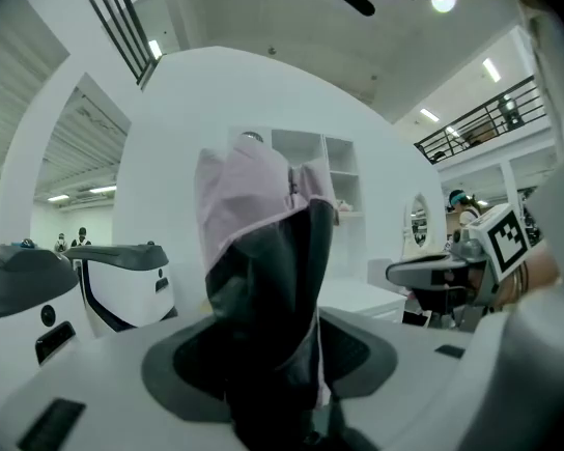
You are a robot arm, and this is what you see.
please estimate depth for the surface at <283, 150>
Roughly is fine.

About 126cm from the camera.

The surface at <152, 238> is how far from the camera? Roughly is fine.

About 102cm from the camera.

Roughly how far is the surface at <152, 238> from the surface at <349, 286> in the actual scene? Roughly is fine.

Roughly 154cm in a straight line.

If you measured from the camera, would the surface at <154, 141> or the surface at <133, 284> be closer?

Going with the surface at <133, 284>.

